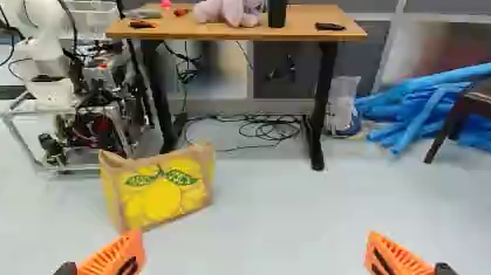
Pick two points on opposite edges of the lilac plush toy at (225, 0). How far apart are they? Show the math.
True size ≈ 26.1 cm
Edge pixels: (204, 0), (263, 0)
Size in pixels = 263 − 204 = 59 px
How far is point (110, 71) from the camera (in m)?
1.331
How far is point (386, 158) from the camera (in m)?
1.666
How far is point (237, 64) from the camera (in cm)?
179.4
